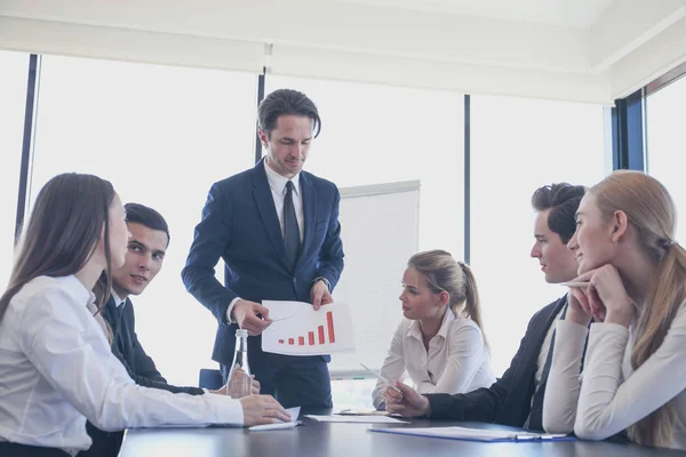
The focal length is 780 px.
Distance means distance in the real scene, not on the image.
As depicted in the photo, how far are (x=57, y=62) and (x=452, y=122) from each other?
8.05ft

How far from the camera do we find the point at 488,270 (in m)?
4.92

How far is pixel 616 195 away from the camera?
1.54 meters

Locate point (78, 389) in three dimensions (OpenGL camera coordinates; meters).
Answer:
(-0.46, -0.28, -1.35)

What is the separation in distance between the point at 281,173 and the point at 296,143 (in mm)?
131

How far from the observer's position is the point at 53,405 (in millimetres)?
1462

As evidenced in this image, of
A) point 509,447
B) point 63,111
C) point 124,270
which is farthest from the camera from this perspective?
point 63,111

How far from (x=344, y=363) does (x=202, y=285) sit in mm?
2062

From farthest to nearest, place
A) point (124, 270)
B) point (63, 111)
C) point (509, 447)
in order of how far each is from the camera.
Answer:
point (63, 111), point (124, 270), point (509, 447)

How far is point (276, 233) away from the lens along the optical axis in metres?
2.58

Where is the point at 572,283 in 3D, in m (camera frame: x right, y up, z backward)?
(0.46, -0.11, -1.57)

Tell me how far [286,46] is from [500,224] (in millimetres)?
1750

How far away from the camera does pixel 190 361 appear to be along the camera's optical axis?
4375 mm

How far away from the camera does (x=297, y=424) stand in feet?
5.16

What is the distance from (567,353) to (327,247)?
4.14ft

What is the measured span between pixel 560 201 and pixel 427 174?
2.71 m

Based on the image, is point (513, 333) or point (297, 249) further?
point (513, 333)

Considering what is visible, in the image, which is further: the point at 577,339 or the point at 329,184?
the point at 329,184

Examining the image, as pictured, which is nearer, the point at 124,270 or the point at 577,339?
the point at 577,339

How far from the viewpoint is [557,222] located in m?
2.22

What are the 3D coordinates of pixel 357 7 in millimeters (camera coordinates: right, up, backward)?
(86, 1337, -4691)

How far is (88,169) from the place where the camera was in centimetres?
442

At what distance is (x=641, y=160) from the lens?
5.07 m
